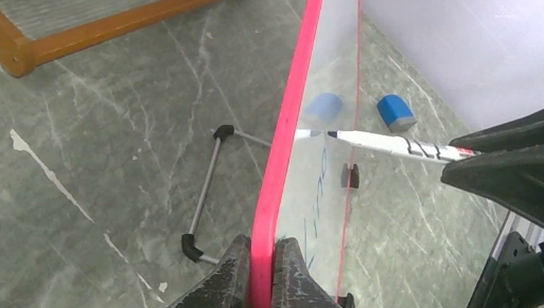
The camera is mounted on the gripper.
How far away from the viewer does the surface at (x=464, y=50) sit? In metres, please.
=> approx. 0.782 metres
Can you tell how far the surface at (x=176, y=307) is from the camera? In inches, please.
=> approx. 3.4 inches
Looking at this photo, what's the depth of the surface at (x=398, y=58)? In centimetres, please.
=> approx. 77.2 centimetres
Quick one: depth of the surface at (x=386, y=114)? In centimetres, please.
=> approx. 64.6 centimetres
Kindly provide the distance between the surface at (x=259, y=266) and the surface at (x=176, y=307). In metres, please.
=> approx. 0.032 metres
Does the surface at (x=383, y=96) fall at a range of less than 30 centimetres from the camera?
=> no
